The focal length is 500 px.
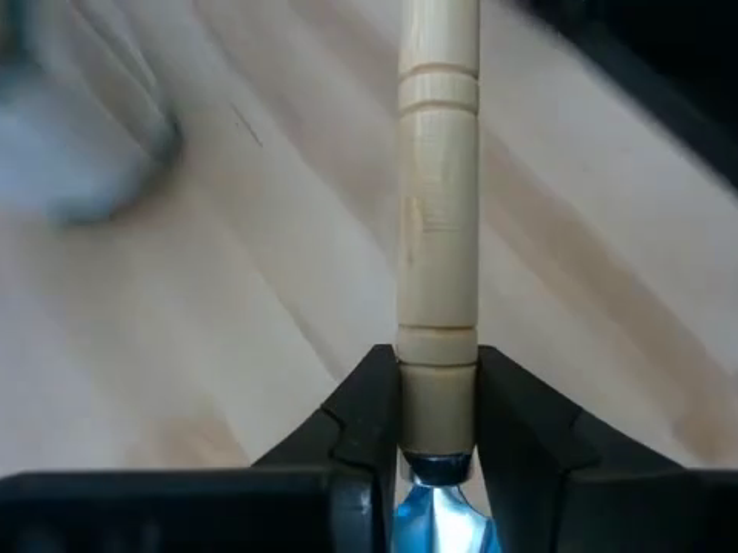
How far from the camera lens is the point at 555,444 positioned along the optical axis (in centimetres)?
6.3

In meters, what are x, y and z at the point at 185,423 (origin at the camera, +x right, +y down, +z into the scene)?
(-0.070, 0.056, 0.193)

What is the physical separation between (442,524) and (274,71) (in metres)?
0.224

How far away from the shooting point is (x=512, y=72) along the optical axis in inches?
9.43

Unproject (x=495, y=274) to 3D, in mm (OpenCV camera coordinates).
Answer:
(53, -1, 205)

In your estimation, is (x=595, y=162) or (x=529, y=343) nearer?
(x=529, y=343)

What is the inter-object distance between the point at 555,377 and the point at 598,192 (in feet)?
0.279

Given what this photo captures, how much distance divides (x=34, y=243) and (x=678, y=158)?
290 millimetres

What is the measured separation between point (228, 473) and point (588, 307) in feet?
0.619

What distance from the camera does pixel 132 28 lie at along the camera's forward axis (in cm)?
26.3

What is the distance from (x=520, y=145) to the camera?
226mm

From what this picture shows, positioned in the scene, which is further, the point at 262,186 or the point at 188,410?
the point at 262,186

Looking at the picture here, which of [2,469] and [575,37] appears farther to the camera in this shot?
[575,37]

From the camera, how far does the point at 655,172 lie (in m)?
0.216

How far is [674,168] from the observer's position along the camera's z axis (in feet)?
0.711

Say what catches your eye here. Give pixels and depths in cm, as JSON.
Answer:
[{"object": "light wooden handle", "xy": [438, 183], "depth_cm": 9.0}]

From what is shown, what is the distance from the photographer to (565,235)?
209mm

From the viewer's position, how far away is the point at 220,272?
8.39 inches
